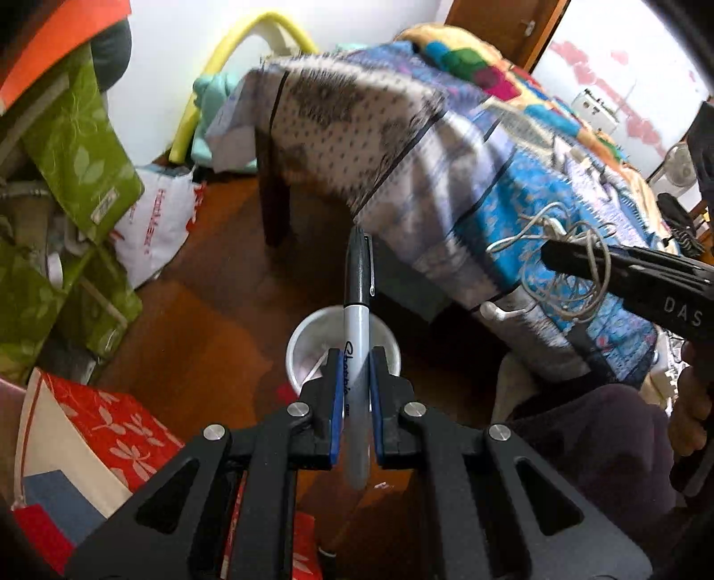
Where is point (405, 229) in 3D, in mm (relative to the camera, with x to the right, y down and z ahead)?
(60, -73, 336)

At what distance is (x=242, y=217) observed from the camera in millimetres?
728

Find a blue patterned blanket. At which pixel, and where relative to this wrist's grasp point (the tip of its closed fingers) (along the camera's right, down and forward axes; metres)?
(512,188), offset (0.202, -0.163, 0.168)

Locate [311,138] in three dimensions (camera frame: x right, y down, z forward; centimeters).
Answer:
(-6.5, -20.9, 33.9)

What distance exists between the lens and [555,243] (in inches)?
5.03

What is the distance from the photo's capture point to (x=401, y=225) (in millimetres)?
333

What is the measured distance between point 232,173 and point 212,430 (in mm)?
926

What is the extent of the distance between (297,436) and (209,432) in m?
0.027

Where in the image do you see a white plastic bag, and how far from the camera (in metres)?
[156,222], 0.527 metres

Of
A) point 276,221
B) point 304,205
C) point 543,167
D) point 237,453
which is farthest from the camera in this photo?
point 304,205

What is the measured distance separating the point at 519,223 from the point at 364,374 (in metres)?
0.309

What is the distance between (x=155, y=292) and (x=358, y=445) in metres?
0.714

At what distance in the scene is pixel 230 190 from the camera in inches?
30.06

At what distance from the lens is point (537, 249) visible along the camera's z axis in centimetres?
30.0

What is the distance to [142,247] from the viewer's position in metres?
0.518

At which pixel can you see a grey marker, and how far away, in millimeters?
(357, 320), 121 millimeters

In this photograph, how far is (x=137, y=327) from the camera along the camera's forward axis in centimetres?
52.4

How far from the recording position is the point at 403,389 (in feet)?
0.296

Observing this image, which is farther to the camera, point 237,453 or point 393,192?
point 393,192

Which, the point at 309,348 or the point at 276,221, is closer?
the point at 309,348

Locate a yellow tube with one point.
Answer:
[225,49]

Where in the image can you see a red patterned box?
(111,432)

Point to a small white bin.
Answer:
(313,344)
